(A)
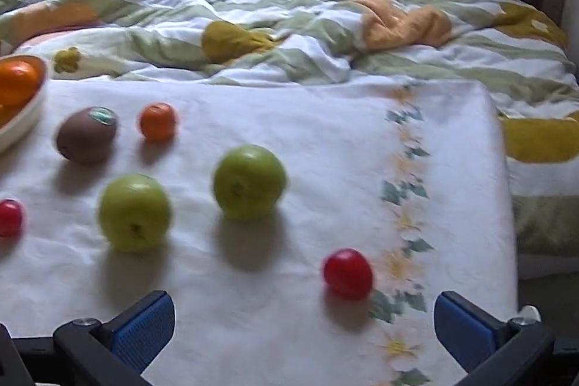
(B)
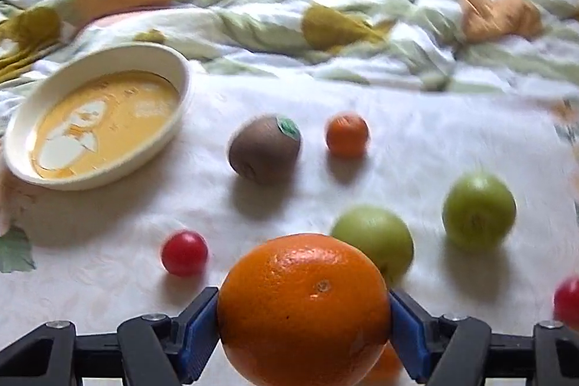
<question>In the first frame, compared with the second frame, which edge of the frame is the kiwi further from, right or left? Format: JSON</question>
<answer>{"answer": "right"}</answer>
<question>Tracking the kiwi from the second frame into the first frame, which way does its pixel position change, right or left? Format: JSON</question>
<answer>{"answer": "left"}</answer>
